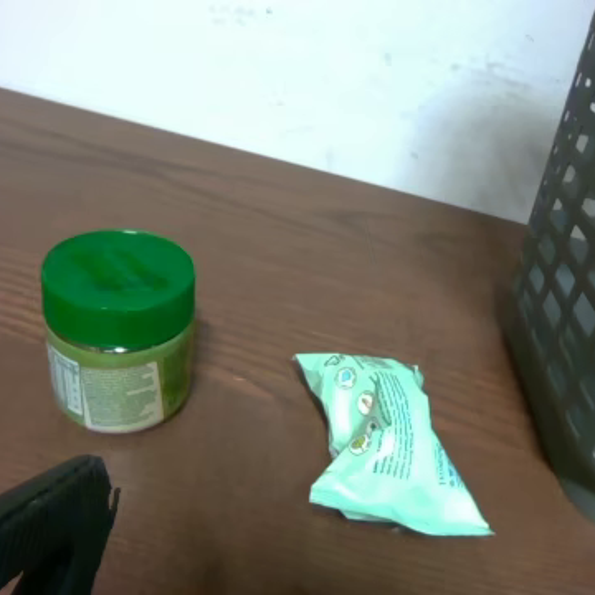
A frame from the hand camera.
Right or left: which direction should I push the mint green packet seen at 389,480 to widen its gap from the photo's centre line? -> Right
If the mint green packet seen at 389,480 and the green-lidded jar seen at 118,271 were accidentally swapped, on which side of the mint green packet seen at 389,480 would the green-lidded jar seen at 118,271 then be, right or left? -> Right
